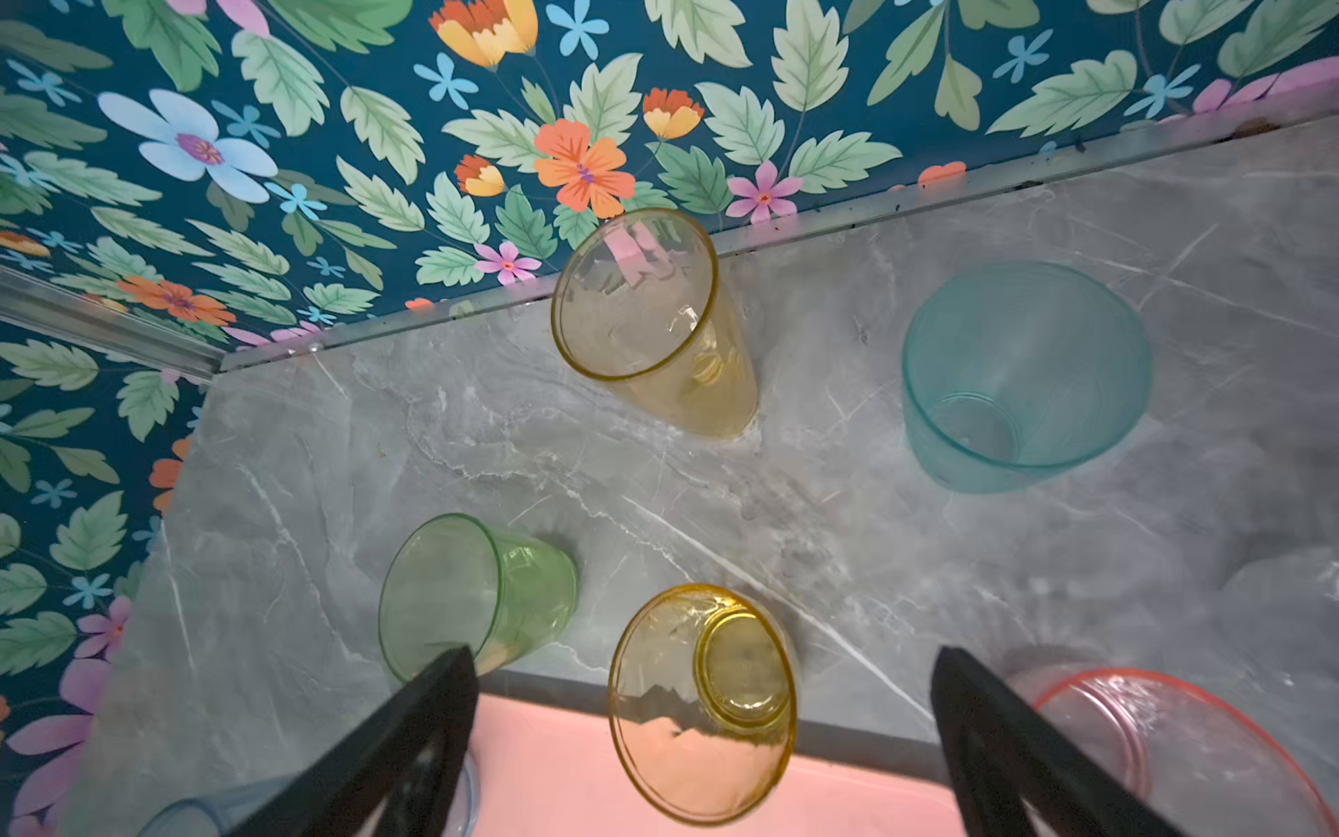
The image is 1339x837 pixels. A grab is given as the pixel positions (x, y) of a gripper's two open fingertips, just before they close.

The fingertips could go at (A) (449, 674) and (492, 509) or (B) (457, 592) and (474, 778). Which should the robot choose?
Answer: A

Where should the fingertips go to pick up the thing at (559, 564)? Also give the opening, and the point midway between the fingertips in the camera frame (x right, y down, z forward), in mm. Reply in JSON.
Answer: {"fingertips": [[456, 674], [494, 510]], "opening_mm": 90, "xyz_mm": [-137, 107, 290]}

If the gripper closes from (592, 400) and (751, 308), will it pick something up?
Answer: Yes

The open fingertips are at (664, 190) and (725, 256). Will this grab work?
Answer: No

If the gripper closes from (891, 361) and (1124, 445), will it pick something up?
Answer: Yes

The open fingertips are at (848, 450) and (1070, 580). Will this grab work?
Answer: No

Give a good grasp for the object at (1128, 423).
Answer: [[893, 356], [1124, 444]]

